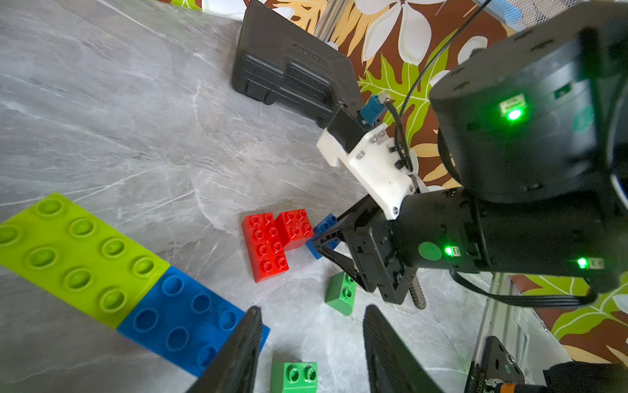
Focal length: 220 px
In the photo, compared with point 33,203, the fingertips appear lower.
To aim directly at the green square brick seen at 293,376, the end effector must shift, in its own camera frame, down.
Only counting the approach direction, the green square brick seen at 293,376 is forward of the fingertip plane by 0.03 m.
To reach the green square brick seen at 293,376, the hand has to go left.
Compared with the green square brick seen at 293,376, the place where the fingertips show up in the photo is higher.
